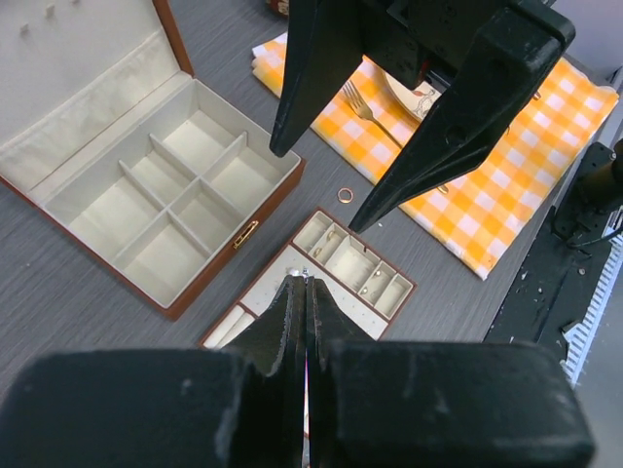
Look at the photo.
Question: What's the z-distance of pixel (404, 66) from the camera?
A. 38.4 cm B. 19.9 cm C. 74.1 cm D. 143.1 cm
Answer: B.

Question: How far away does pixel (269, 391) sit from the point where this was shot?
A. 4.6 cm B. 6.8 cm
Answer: A.

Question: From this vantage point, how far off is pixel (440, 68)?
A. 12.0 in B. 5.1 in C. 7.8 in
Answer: C.

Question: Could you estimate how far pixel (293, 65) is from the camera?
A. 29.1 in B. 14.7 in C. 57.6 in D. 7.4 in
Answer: D.

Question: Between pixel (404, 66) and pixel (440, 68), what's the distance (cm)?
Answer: 1.9 cm

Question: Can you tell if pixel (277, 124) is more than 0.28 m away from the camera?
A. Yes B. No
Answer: B.

